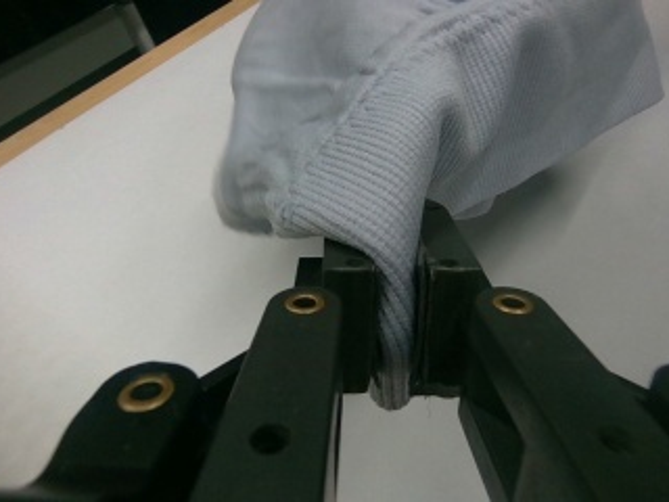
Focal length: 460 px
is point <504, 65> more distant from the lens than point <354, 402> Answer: no
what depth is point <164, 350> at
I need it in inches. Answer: approx. 8.6 in
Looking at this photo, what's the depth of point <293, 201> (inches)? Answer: approx. 4.1 in
